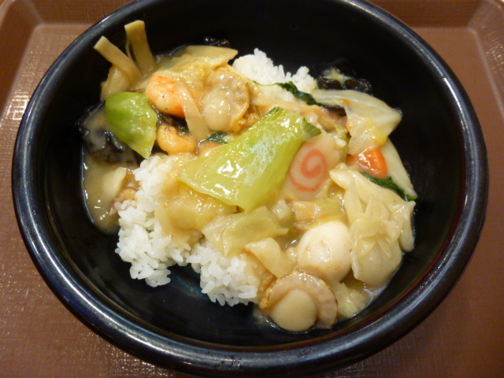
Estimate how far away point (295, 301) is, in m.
0.15
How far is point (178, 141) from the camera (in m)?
0.19
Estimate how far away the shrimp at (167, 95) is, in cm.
20.6
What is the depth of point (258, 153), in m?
0.17
